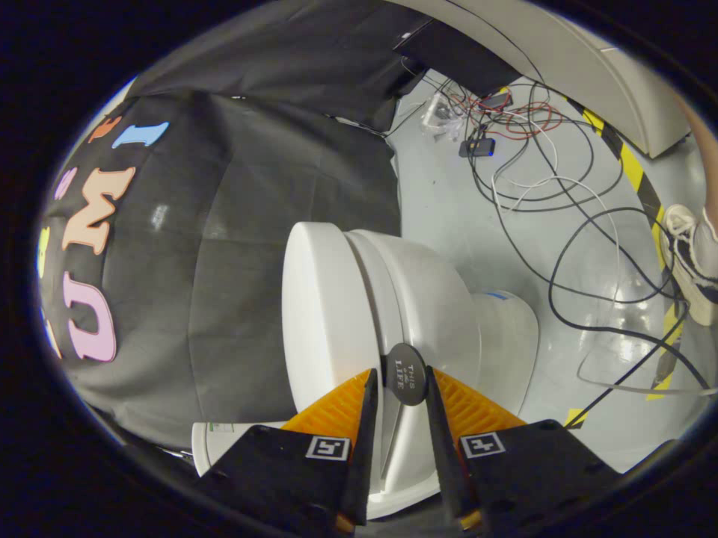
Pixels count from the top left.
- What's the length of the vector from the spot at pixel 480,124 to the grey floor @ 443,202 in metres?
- roughly 0.301 m
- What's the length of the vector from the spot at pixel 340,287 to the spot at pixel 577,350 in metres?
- roughly 0.416 m
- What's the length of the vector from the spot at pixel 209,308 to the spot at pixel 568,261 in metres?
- roughly 0.873 m
